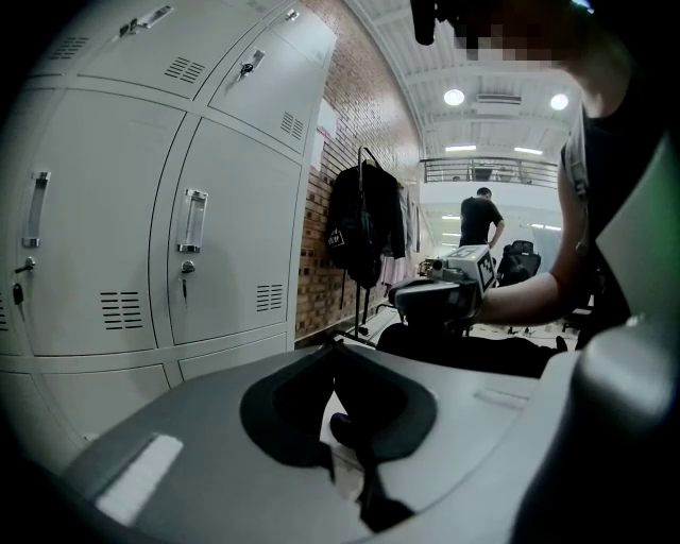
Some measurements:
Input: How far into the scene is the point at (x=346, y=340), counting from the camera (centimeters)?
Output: approx. 130.9 centimeters
